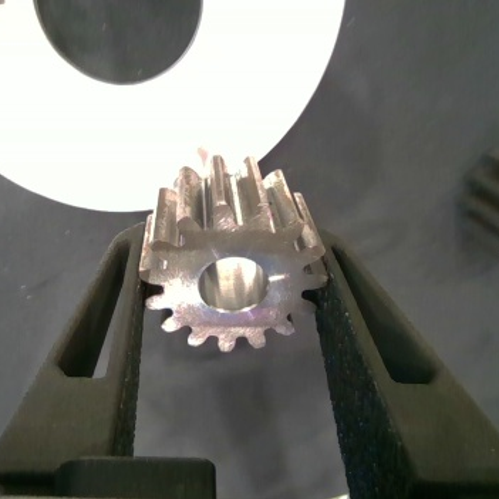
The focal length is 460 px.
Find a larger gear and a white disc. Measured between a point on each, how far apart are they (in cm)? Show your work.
Larger gear: pixel (233, 246), depth ≈ 9.8 cm
White disc: pixel (88, 140), depth ≈ 15.8 cm
Difference across the image ≈ 5.8 cm
Depth difference = 15.8 - 9.8 = 6.0 cm
Total distance = √(difference across the image² + depth difference²) = √(5.8² + 6.0²) = 8.3 cm
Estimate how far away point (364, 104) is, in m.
0.168
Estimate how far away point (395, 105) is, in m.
0.169
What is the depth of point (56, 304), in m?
0.195
